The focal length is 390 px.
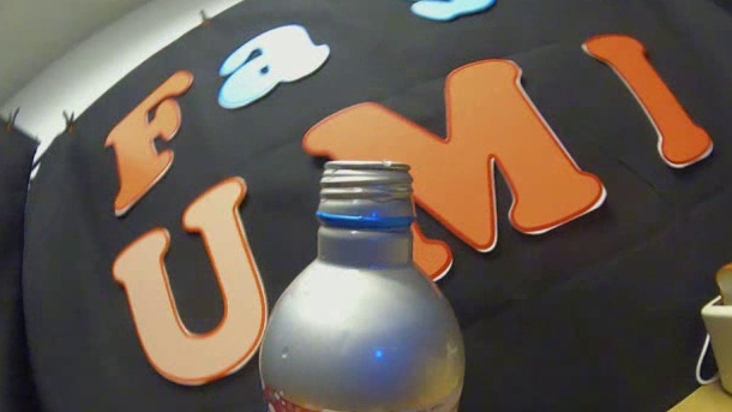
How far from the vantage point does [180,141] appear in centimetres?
69.6

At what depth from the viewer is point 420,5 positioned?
68.2cm

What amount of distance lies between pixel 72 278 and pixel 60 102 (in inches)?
37.46

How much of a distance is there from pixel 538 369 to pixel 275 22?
930 mm

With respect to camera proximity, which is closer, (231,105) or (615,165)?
(615,165)

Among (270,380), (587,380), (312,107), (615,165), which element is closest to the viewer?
(270,380)

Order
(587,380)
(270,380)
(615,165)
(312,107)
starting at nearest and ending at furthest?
(270,380) → (587,380) → (615,165) → (312,107)

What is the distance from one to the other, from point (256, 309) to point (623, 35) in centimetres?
85.0

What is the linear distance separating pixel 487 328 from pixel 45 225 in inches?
38.26

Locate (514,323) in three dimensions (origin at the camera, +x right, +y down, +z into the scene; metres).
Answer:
(0.184, 0.156, 0.424)

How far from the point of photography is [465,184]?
0.495 m

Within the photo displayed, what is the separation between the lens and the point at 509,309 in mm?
431

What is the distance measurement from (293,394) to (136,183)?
753 mm

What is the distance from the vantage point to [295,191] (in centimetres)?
54.1

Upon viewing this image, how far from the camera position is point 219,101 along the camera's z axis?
716 mm

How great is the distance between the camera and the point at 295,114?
0.621m

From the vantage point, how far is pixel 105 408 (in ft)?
1.440

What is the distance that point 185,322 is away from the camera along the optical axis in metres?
0.487

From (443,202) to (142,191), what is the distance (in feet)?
1.843

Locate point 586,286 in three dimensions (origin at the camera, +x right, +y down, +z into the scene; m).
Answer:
(0.290, 0.105, 0.433)

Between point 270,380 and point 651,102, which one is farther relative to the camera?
point 651,102

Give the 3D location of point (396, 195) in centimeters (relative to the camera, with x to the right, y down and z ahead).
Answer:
(0.8, -0.3, 9.7)
